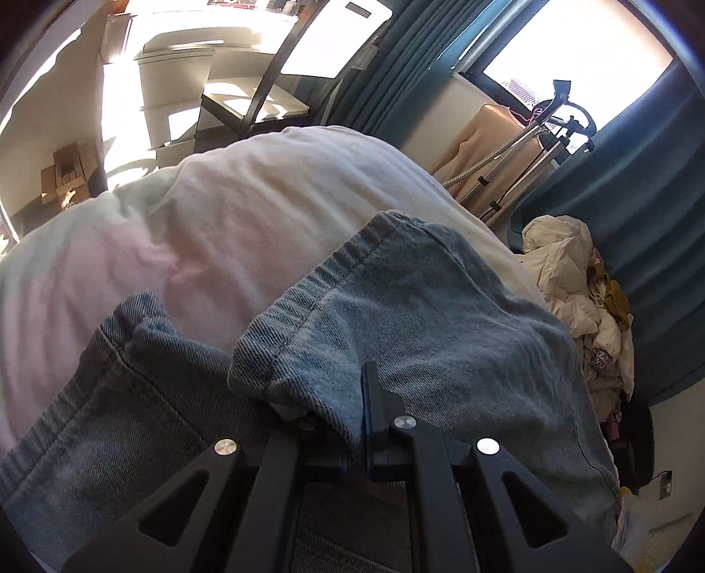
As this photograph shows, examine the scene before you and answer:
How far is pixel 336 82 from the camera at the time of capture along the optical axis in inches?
28.69

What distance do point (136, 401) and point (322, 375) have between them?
0.078m

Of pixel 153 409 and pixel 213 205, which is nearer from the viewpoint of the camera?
pixel 153 409

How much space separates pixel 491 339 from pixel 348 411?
13.2 cm

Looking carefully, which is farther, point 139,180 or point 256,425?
point 139,180

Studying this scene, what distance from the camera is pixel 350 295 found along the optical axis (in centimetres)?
14.8

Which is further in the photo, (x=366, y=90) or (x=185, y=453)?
(x=366, y=90)

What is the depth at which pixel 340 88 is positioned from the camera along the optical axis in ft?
3.448

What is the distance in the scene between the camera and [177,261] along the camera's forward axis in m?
0.126

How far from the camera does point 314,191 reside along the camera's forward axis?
194mm

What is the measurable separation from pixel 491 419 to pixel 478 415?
1.1 centimetres

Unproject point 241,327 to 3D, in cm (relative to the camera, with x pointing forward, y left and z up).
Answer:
(12.8, 5.5, -1.3)

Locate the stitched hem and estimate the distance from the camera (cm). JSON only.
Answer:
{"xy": [317, 282], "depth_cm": 14.2}

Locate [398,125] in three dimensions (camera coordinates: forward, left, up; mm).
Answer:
(1124, -232, 874)

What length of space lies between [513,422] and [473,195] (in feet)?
3.767

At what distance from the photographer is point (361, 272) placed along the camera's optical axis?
0.159 meters

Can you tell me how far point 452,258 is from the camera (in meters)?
0.192

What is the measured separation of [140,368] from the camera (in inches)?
3.09

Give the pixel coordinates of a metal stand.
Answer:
[539,170]
